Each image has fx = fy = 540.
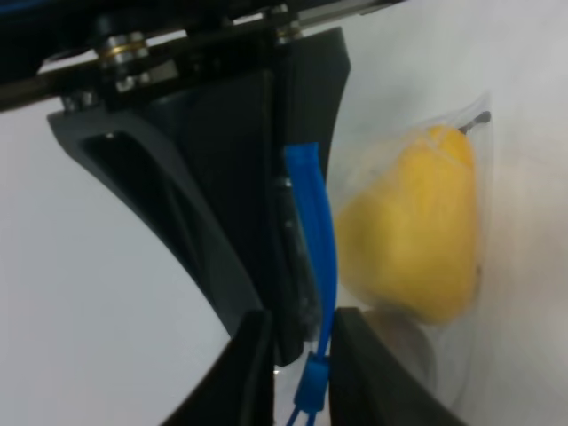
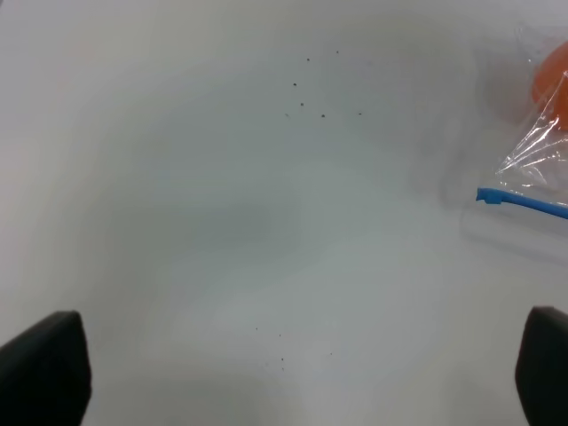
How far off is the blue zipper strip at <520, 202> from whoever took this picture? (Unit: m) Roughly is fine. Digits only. 0.42
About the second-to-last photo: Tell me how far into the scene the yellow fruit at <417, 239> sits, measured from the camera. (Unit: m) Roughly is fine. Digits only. 0.22
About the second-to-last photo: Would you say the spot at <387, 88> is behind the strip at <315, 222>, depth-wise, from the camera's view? yes
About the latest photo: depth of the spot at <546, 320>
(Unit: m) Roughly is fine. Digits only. 0.11
